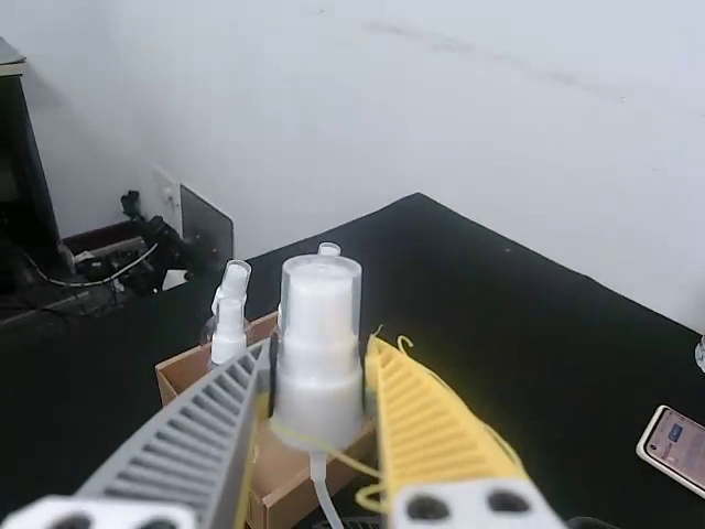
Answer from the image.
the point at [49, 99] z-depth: 168.5 centimeters
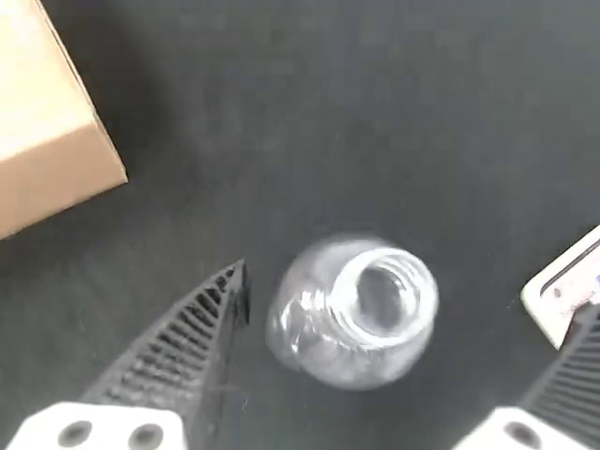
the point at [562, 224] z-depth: 22.0 centimeters
